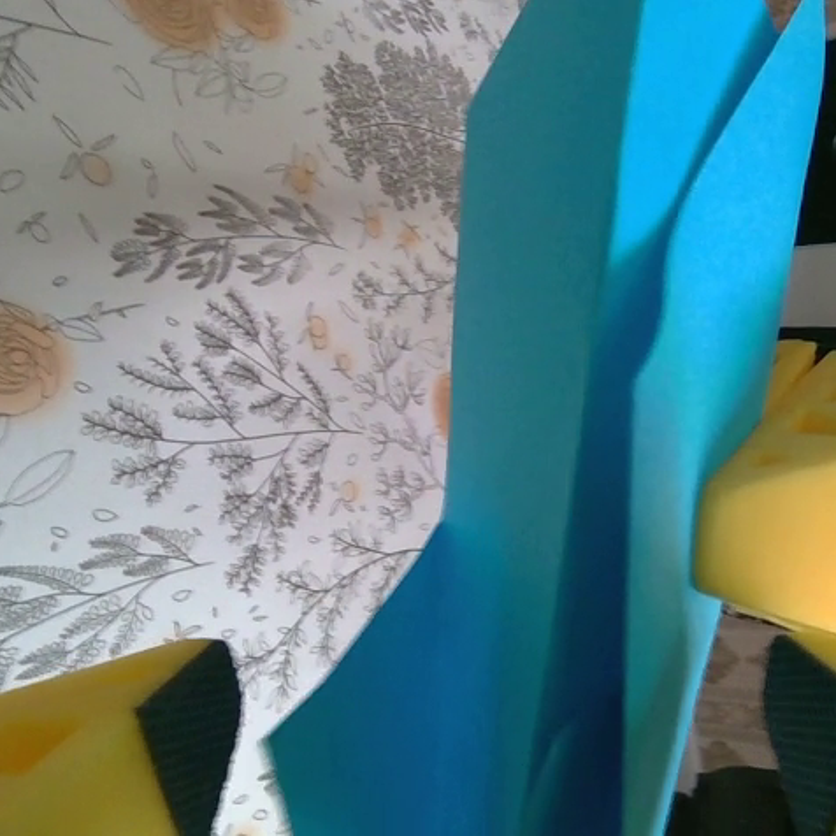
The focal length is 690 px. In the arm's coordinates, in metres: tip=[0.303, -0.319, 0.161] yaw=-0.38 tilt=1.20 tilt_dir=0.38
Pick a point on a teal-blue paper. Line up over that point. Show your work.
Teal-blue paper: at (583, 659)
Where the gripper would land: (500, 665)
Error right in the picture ≈ -0.008 m, ignoring height (the point only appears right of the landing spot because of the viewpoint)
Error up in the picture ≈ 0.002 m
Picture right, in the arm's axes = (cos(yaw), sin(yaw)) = (cos(-0.38), sin(-0.38)) = (0.929, -0.371)
Picture up, in the arm's axes = (-sin(yaw), cos(yaw)) = (0.371, 0.929)
Move = error right × picture right + error up × picture up = -0.008 × (0.929, -0.371) + 0.002 × (0.371, 0.929) = (-0.007, 0.005) m
New position = tip + move = (0.303, -0.319) + (-0.007, 0.005) = (0.296, -0.314) m
Distance to move = √((-0.007)² + 0.005²) = 0.009 m
Lined up already (within 0.02 m)? 0.009 < 0.02, so yes
